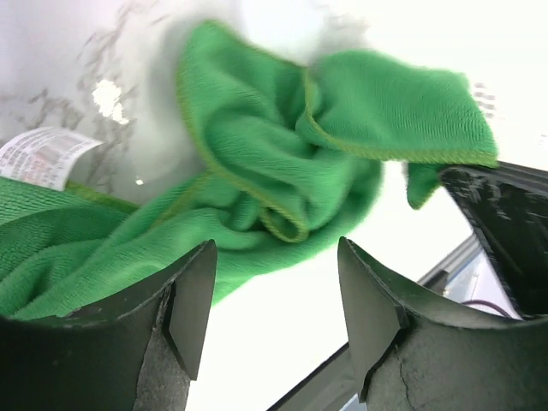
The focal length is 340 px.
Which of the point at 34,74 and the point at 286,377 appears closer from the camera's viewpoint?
the point at 34,74

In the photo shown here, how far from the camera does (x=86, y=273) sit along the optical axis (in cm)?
13.5

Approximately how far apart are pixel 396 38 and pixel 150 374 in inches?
11.16

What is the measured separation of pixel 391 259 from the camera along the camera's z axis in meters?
0.41

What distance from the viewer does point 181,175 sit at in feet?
0.60

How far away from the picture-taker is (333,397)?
0.43 m

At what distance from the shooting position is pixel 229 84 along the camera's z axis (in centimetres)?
16.6

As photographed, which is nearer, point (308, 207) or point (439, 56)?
point (308, 207)

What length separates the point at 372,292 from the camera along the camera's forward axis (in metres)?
0.10

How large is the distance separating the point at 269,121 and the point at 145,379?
13.9 cm

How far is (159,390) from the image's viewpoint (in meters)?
0.08

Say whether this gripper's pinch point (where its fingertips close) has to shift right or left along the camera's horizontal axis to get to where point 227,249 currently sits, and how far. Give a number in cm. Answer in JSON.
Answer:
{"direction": "left", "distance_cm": 2.6}

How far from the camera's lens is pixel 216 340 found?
0.25 metres

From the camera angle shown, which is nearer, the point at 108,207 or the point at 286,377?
the point at 108,207

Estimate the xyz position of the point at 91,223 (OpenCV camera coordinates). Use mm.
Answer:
(-84, 8, 149)

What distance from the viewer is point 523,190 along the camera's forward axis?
0.457ft

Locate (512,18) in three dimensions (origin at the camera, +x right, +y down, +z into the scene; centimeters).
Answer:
(26.9, -21.7, 38.3)

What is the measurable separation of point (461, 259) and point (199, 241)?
1.858 feet

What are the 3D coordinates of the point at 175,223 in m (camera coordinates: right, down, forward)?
(-0.050, 0.008, 0.163)

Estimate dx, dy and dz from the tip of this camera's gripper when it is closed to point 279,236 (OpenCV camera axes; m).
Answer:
(0.002, -0.001, 0.046)

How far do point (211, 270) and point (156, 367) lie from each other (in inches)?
2.46

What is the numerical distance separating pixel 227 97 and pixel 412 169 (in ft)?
0.33

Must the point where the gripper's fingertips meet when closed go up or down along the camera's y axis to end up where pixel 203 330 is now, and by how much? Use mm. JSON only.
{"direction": "down", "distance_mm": 28}

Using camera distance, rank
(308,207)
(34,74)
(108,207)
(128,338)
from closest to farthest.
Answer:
(128,338), (34,74), (108,207), (308,207)

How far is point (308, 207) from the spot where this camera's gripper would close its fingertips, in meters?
0.04

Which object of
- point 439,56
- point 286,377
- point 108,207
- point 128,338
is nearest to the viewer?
point 128,338

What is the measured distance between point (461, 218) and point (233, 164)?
47.7cm
